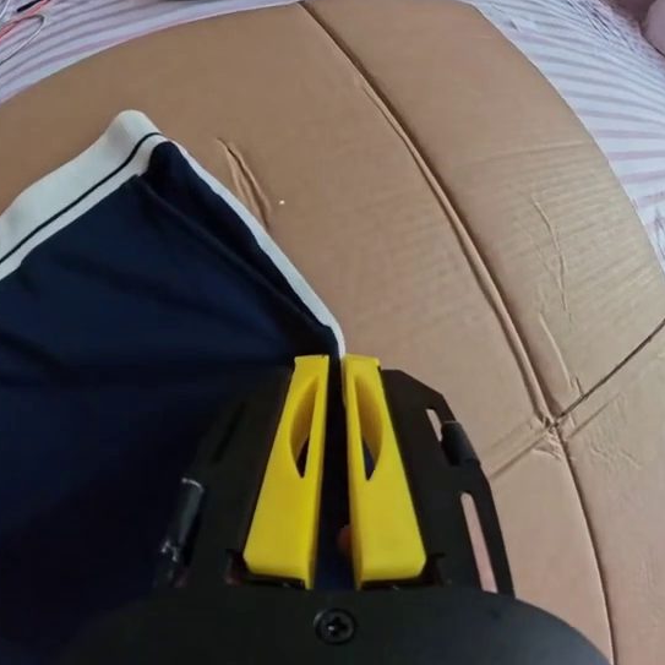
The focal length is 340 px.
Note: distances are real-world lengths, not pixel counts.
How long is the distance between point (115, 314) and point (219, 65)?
0.999 ft

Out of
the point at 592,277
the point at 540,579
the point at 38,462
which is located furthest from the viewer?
the point at 592,277

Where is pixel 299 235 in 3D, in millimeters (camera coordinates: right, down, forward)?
(-27, -82, 282)

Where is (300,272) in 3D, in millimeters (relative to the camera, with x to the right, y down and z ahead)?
(-26, -49, 275)

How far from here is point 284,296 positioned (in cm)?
25.2

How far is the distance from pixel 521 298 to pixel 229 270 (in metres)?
0.27

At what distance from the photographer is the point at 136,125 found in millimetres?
244

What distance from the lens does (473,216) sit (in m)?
0.32

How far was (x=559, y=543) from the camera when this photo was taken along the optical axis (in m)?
0.26

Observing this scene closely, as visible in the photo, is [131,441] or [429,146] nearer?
[131,441]

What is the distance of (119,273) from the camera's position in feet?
0.76

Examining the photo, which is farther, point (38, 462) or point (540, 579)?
point (540, 579)

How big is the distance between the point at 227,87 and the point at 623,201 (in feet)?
1.75

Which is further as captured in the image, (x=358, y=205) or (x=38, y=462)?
(x=358, y=205)

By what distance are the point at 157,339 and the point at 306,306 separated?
0.369ft

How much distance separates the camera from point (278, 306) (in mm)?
249

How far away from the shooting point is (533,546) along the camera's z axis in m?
0.26

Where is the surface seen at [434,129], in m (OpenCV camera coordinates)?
(0.110, -0.224, 0.333)

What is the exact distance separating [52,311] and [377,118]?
13.91 inches

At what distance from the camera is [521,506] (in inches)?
10.34

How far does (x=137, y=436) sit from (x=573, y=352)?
1.324 ft

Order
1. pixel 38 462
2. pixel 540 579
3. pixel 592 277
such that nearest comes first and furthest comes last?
pixel 38 462 → pixel 540 579 → pixel 592 277

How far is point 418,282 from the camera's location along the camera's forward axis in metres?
0.29
